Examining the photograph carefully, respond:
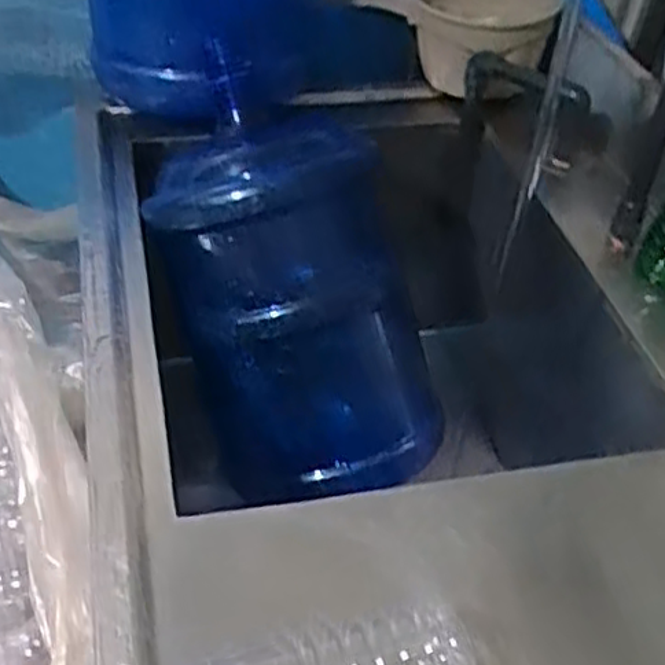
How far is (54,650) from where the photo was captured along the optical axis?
0.547 meters

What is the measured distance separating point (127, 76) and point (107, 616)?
30.86 inches

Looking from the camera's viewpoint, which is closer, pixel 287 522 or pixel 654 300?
pixel 287 522

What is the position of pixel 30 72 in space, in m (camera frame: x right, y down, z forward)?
(-0.465, -0.401, 1.329)

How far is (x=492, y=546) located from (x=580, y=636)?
110mm

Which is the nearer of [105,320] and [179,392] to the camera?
[105,320]

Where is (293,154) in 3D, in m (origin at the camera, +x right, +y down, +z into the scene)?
(-0.039, -0.178, 0.865)

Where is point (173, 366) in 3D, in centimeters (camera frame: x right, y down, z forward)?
(-17.5, 3.7, 94.4)

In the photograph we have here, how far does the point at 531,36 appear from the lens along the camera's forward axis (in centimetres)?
104.3

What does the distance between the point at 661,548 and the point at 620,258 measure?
335mm

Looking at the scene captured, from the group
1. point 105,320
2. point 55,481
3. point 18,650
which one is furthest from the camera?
point 18,650

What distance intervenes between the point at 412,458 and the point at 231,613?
38.1 centimetres

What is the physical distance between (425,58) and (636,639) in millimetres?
729

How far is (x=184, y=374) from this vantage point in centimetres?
93.8

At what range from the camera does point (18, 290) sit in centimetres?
79.3

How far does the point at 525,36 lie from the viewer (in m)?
1.039

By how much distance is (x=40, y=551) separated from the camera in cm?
58.0

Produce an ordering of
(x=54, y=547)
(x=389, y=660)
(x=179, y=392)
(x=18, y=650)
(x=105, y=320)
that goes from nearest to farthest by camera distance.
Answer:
(x=389, y=660) → (x=54, y=547) → (x=105, y=320) → (x=18, y=650) → (x=179, y=392)

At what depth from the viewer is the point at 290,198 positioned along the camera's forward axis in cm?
80.8

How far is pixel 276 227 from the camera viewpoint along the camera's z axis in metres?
0.834

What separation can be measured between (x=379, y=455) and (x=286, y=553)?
0.974ft

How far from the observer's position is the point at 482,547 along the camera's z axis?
2.197ft

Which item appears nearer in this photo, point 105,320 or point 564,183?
point 105,320
